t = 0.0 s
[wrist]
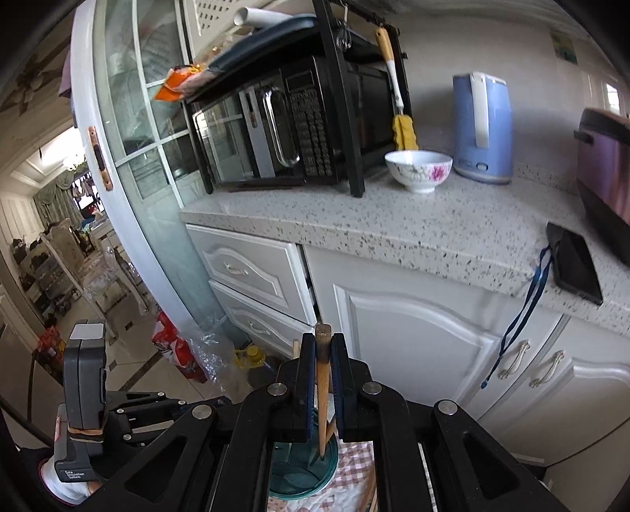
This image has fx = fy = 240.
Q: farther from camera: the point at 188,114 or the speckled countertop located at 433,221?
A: point at 188,114
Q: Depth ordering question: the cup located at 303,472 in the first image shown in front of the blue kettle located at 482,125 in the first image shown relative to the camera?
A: yes
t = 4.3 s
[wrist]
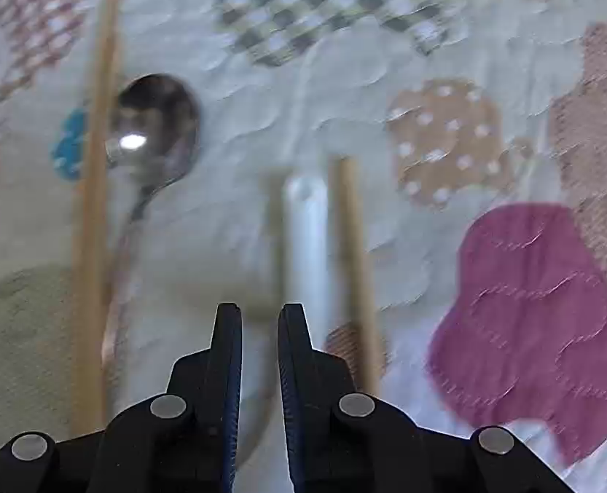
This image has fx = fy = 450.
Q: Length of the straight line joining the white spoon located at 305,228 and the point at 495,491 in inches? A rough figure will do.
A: 4
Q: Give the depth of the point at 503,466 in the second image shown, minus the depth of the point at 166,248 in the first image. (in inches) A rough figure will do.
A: -24
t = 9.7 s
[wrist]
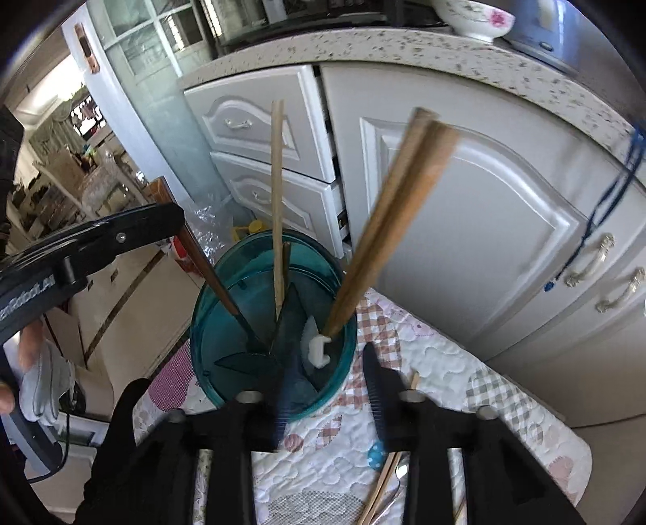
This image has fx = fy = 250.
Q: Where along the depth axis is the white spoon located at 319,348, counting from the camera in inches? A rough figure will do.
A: 6
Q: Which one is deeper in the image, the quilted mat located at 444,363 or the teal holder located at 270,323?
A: quilted mat
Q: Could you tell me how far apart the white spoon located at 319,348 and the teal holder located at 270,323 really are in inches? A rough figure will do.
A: 2
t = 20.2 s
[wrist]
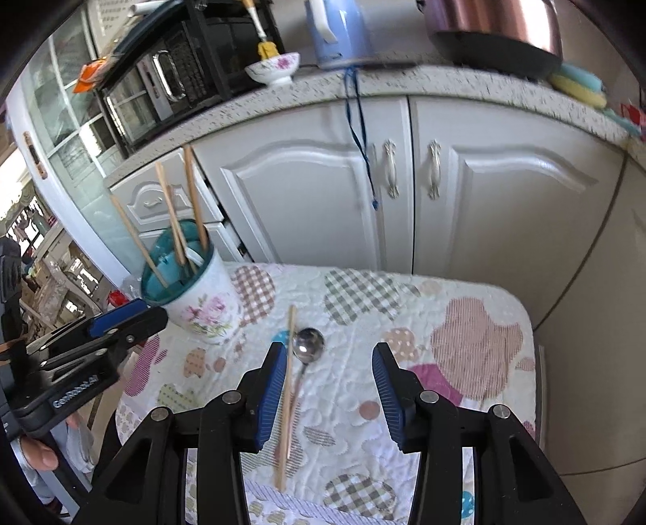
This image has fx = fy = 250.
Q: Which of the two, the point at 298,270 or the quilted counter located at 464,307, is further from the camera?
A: point at 298,270
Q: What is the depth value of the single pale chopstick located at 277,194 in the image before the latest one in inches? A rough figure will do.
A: 5
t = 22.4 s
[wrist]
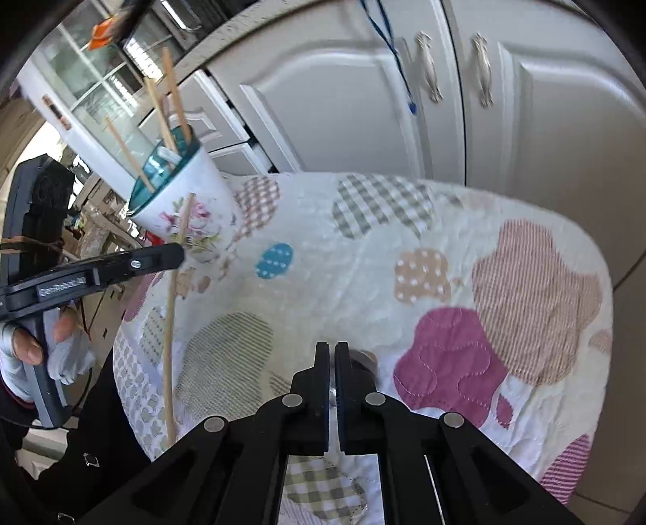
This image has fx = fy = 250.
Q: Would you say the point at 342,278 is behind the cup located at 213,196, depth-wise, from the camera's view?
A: no
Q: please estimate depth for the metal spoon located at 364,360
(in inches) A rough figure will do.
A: 6
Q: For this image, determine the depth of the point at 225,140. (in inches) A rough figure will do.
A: 21
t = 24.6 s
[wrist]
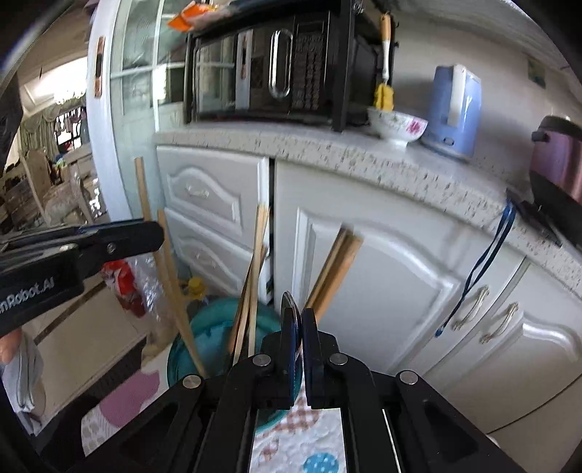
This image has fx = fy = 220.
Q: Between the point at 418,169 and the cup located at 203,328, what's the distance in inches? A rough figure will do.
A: 12
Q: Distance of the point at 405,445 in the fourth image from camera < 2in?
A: no
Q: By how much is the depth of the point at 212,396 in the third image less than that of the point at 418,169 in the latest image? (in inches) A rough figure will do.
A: 3
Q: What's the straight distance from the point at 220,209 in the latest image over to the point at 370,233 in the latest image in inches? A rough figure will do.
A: 13
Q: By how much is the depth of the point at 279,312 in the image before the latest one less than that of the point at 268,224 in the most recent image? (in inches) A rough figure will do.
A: 10
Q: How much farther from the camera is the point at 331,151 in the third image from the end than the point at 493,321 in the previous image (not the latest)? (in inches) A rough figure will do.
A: 10
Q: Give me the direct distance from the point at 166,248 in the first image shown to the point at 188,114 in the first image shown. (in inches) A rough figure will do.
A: 17
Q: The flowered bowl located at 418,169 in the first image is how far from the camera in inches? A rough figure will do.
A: 13
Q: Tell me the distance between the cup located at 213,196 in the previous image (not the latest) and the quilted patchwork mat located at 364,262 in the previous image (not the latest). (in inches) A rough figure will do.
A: 7
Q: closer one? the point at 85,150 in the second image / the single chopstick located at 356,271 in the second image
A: single chopstick located at 356,271 in the second image
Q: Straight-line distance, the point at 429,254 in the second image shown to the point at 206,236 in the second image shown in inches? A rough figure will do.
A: 3
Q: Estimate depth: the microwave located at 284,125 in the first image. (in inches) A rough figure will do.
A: 15
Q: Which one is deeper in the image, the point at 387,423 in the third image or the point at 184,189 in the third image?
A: point at 184,189 in the third image
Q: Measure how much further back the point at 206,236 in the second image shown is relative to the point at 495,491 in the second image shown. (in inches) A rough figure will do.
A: 4
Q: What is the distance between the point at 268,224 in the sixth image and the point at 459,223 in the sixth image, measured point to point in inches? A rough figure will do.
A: 14
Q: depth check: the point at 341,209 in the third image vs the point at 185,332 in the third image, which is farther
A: point at 185,332 in the third image
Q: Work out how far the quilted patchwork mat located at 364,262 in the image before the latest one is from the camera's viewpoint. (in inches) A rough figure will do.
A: 8
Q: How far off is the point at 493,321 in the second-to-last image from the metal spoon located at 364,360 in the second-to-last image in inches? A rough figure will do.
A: 4
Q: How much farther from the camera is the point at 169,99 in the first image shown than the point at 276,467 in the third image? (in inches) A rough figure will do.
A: 8
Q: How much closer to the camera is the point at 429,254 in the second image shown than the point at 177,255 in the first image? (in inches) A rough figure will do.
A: 23
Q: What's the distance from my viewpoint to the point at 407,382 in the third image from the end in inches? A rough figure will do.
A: 3
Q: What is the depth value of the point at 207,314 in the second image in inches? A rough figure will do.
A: 6
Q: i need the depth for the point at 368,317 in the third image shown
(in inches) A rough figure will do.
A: 11
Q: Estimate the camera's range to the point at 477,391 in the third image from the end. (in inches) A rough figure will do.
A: 9
